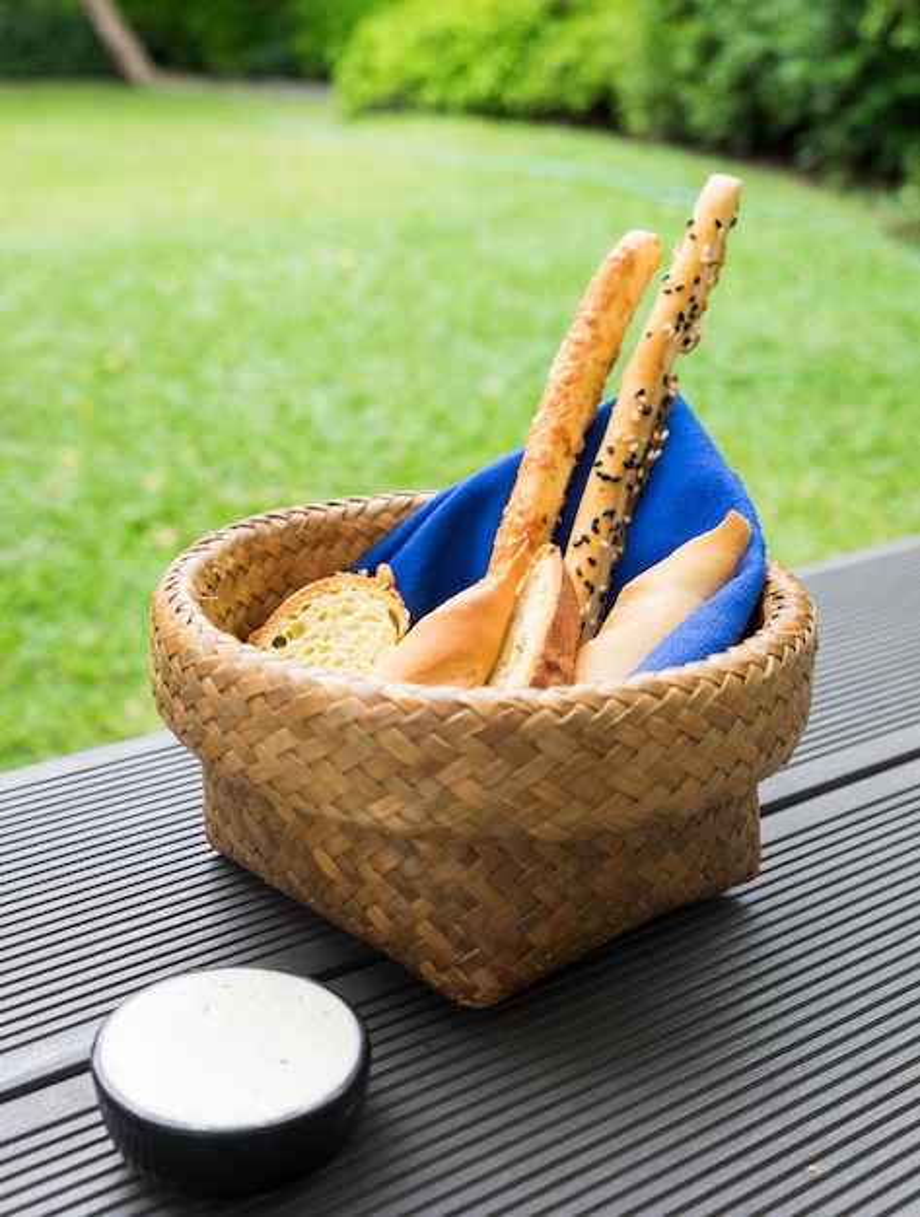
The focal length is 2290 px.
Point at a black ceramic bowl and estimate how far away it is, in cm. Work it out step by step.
Position in the image: (230, 1079)
Opposite edges: (96, 1091), (368, 1068)
Size in the image = √((368 − 96)² + (1091 − 1068)²) = 273 px
Actual size ≈ 6.9 cm
Distance = focal length × actual size ÷ size in the image = 2290 × 6.9 ÷ 273 = 57.9 cm
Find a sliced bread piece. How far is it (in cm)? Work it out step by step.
Position in the image: (337, 623)
Opposite edges: (251, 642), (405, 607)
Size in the image = √((405 − 251)² + (642 − 607)²) = 158 px
Actual size ≈ 5.1 cm
Distance = focal length × actual size ÷ size in the image = 2290 × 5.1 ÷ 158 = 73.9 cm
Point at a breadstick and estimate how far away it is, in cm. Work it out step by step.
Position in the image: (648, 399)
Opposite edges: (582, 636), (722, 173)
Size in the image = √((722 − 582)² + (636 − 173)²) = 484 px
Actual size ≈ 16.0 cm
Distance = focal length × actual size ÷ size in the image = 2290 × 16.0 ÷ 484 = 75.7 cm
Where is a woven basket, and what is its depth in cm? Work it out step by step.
Position in the image: (467, 768)
Opposite edges: (158, 698), (759, 838)
Size in the image = √((759 − 158)² + (838 − 698)²) = 617 px
Actual size ≈ 17.4 cm
Distance = focal length × actual size ÷ size in the image = 2290 × 17.4 ÷ 617 = 64.6 cm
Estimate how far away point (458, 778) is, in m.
0.61
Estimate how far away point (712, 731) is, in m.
0.63
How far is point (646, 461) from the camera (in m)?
0.77
